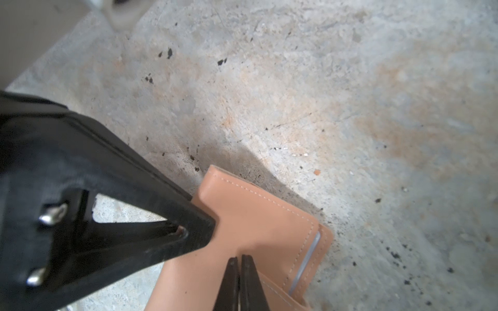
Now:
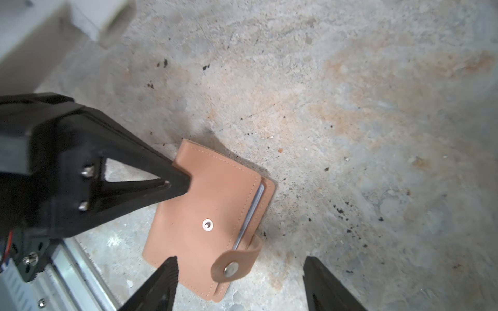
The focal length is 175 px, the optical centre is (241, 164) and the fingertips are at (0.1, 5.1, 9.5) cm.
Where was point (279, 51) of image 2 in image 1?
[318, 48]
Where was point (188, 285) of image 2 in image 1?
out of view
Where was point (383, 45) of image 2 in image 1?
[454, 50]
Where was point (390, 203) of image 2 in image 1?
[463, 250]
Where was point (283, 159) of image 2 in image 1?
[320, 183]
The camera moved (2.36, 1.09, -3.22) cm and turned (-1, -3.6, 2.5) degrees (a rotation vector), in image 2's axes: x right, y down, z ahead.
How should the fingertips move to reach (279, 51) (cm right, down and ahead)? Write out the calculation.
Same point in image 1: (318, 48)
Lens distortion: small
With the camera's turn undone = (318, 48) rotated by (1, 3.6, -2.5) degrees = (327, 36)
Shift in x = 327 - 279 = 48 px
Pixels from centre = 327 - 241 = 86 px
Depth = (focal length · move right - pixels from centre · move ahead) / shift = (175 · 2.36 - 86 · (-3.22)) / 48 = (413 - (-276.92)) / 48 = 689.92 / 48 = 14.4 cm
Right of the camera ≈ 3.2 cm
Down from the camera ≈ -8.8 cm
From the fingertips = (right, down, depth) - fingertips = (3.2, -8.8, 14.4) - (0.1, 5.1, 9.5) = (3.1, -13.9, 4.9) cm
If I closed now, would that point be between the fingertips? no
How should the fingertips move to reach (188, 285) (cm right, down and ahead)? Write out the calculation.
Same point in image 1: out of view, so can't triangulate
Depth ≈ 14.7 cm
Right of the camera ≈ -4.4 cm
Down from the camera ≈ 9.4 cm
From the fingertips = (right, down, depth) - fingertips = (-4.4, 9.4, 14.7) - (0.1, 5.1, 9.5) = (-4.5, 4.3, 5.2) cm
If I closed now, would that point be between the fingertips? no
